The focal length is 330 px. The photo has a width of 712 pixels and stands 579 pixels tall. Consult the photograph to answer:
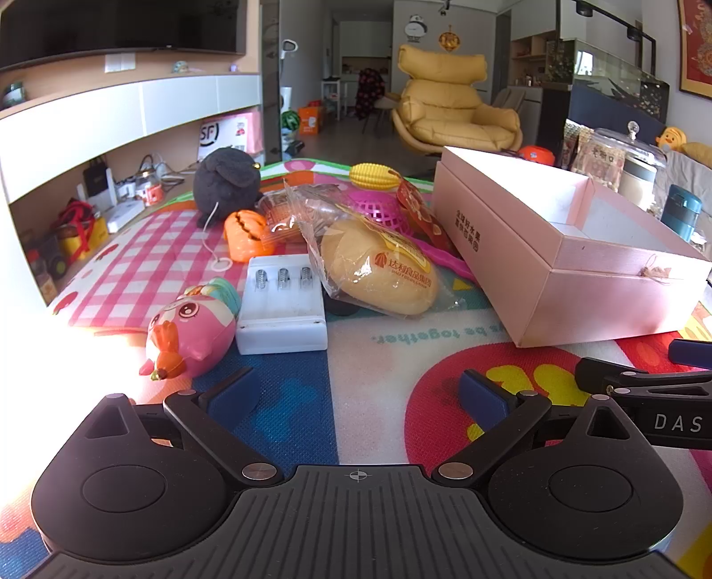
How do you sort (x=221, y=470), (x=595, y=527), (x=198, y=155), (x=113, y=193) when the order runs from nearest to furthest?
1. (x=595, y=527)
2. (x=221, y=470)
3. (x=113, y=193)
4. (x=198, y=155)

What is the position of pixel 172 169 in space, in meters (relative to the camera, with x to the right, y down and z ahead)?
(-0.963, -0.654, 1.470)

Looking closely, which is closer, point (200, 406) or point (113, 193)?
point (200, 406)

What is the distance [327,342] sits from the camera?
18.2 cm

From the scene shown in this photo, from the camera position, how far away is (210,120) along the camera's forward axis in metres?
1.60

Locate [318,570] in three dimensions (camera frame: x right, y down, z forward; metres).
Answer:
(-0.006, 0.040, 0.036)

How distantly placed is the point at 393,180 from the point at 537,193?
0.17 meters

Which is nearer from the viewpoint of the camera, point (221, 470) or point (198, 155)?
point (221, 470)

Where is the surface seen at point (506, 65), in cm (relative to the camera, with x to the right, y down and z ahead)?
(220.4, -336.1, 367.3)

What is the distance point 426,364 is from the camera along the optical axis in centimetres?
17.0

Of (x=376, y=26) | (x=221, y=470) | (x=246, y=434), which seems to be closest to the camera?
(x=221, y=470)

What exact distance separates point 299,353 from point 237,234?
118 mm

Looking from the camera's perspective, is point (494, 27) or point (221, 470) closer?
point (221, 470)

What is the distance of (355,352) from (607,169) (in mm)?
769

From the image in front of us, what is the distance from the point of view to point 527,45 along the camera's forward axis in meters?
3.00

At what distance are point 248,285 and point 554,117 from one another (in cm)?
240.7

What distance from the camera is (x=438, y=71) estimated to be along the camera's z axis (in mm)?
1856

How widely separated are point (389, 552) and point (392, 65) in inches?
216.88

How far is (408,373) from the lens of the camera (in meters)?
0.17

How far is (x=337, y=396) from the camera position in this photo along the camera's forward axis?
15.3 centimetres

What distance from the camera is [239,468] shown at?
6.0 centimetres

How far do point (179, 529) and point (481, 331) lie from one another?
0.607 ft

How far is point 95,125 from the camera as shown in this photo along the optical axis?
2.038ft
